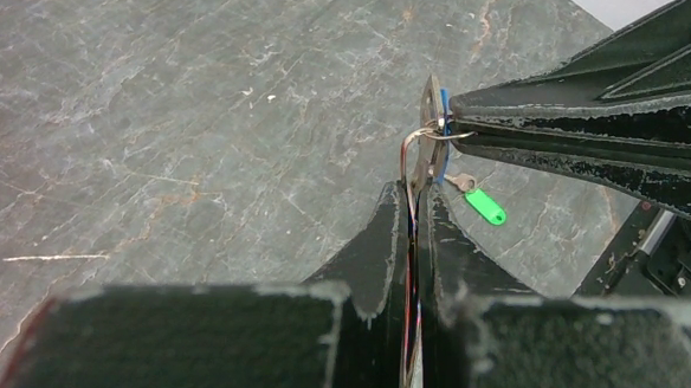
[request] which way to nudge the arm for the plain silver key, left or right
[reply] right
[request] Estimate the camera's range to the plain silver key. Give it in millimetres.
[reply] 525
